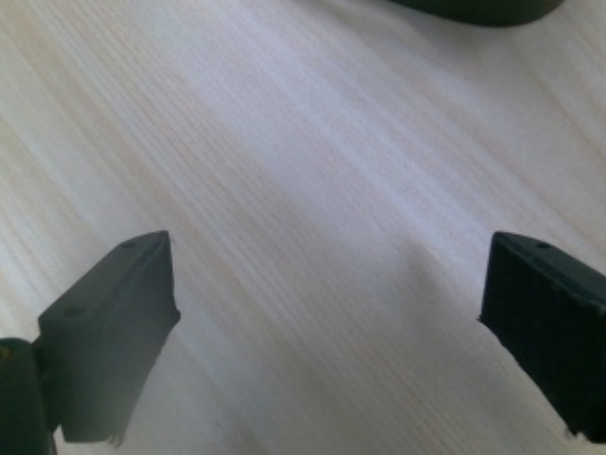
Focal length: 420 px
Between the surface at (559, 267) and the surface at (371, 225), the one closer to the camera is the surface at (559, 267).
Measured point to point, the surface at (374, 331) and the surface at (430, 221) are 40 millimeters apart.
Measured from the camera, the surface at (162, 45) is 144 millimeters away.
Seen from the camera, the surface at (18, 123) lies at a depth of 145 millimeters.
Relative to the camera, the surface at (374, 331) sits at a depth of 135 millimeters.
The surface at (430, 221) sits 137 millimeters from the camera.
